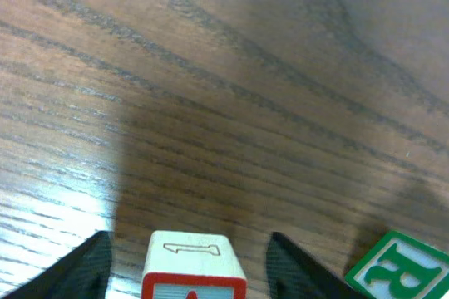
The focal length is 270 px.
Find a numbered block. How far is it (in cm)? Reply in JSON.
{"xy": [193, 269], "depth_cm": 7.7}
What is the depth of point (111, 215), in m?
0.11
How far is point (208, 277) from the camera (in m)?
0.07
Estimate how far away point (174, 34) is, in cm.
10.2
